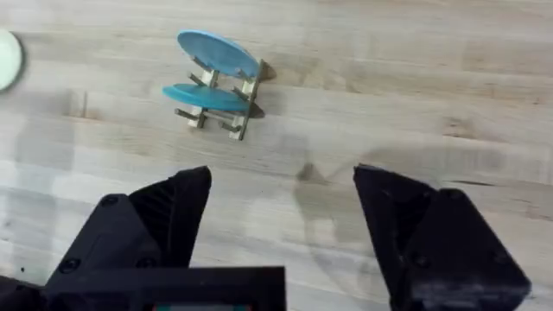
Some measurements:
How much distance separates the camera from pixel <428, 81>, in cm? 43.3 cm
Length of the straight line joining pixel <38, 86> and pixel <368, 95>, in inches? 22.0 in
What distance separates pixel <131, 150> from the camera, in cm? 51.1 cm
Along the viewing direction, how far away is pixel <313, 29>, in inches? 18.4 in
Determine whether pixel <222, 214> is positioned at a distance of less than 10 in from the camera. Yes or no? No
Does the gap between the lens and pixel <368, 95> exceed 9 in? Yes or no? Yes
